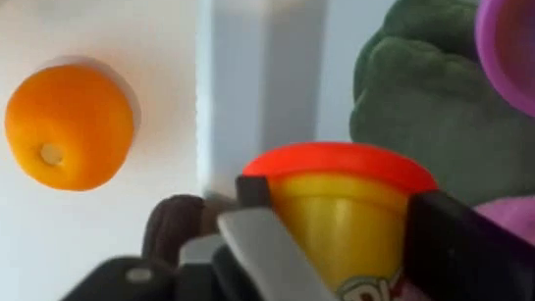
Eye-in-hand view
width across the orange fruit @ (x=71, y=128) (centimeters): 7.6
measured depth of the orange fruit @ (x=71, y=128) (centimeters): 40.9
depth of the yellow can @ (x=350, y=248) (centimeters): 14.7
